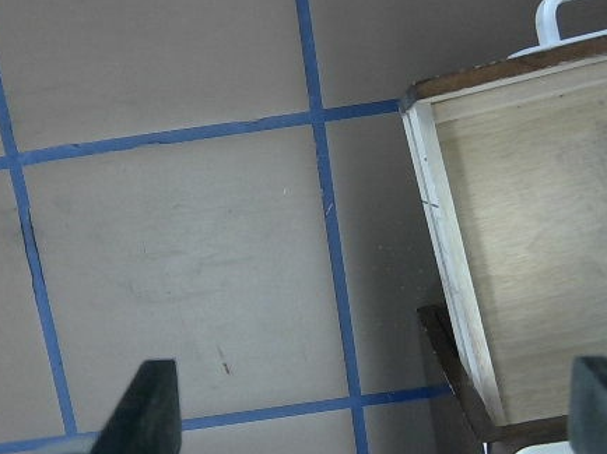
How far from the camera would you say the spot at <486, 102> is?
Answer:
15.5 in.
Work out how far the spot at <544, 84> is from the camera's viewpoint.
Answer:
15.4 in.
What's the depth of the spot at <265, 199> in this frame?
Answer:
20.4 in.
